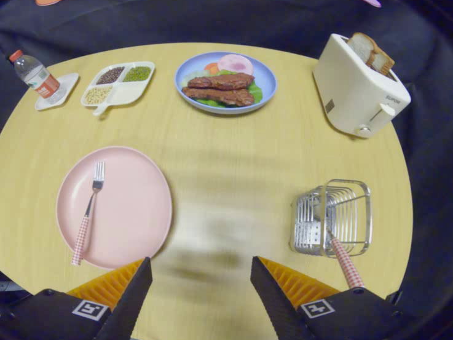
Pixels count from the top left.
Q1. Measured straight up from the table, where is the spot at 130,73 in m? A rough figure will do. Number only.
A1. 0.02

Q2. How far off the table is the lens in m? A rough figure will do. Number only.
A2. 0.29

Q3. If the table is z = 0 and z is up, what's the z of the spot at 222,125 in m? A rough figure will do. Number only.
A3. 0.00

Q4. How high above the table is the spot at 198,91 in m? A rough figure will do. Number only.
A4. 0.03

